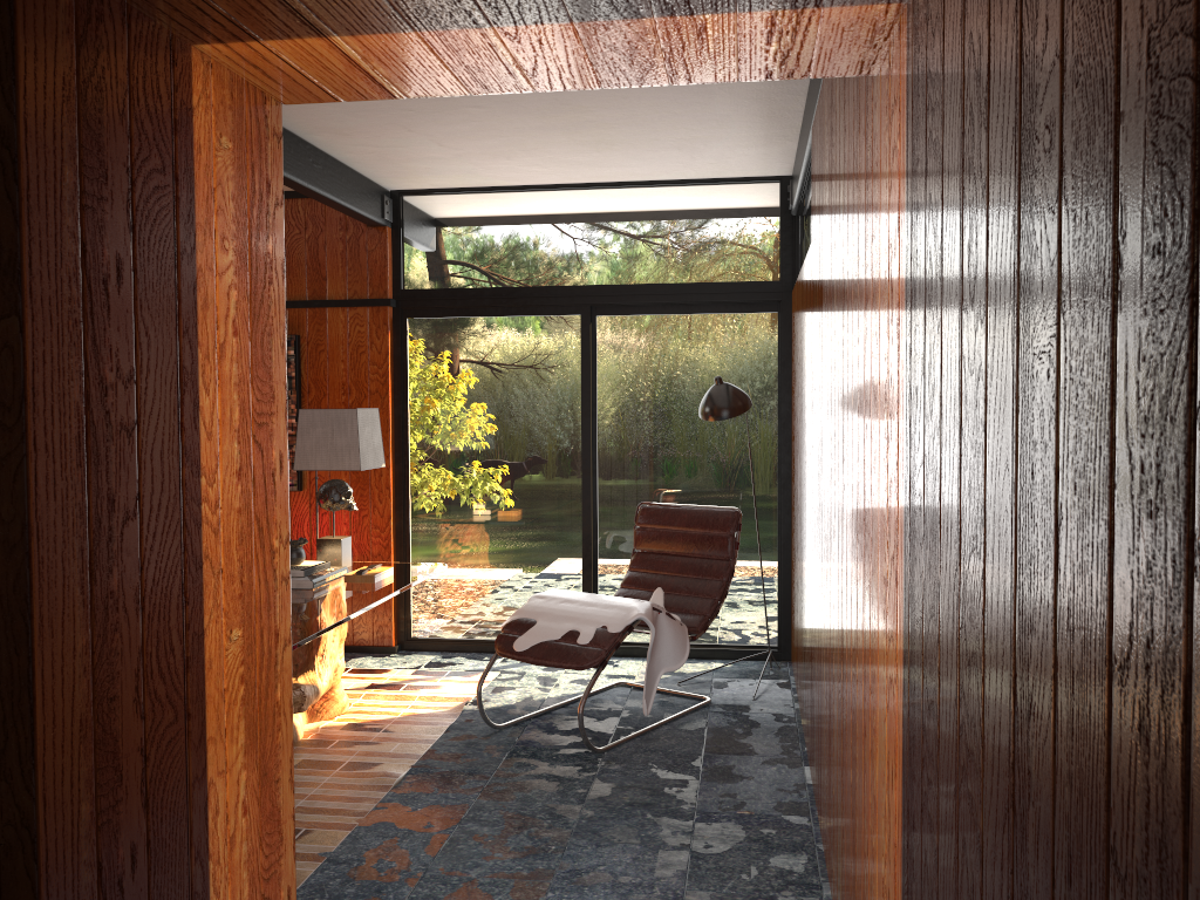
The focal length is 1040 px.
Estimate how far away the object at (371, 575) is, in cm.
447.3
